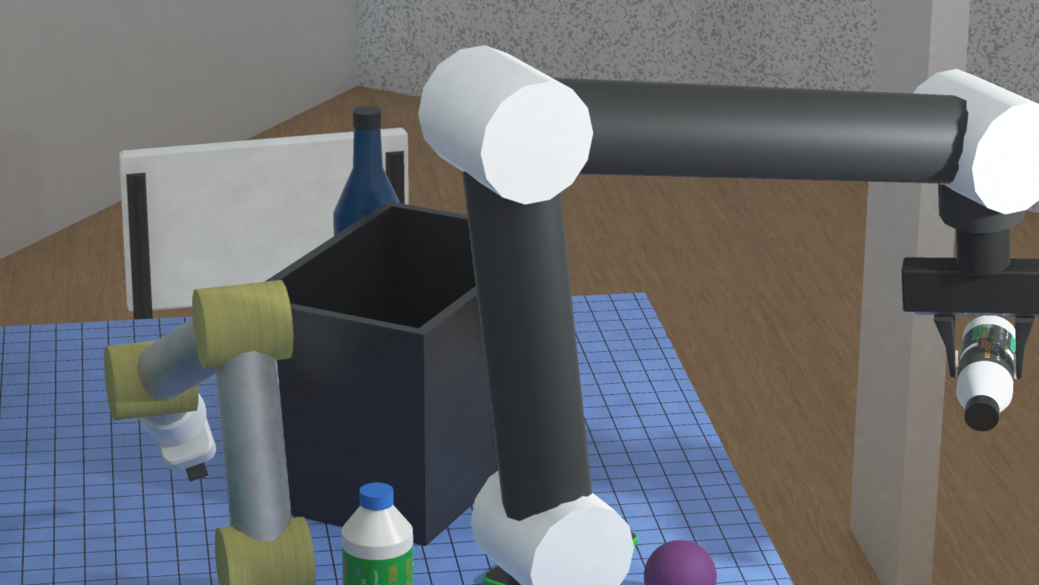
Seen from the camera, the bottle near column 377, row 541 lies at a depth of 2.5 m.
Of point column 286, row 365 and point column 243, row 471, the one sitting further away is point column 286, row 365.
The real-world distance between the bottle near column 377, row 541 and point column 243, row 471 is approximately 0.2 m.
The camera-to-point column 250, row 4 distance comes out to 6.6 m.
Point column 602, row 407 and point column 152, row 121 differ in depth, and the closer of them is point column 602, row 407.
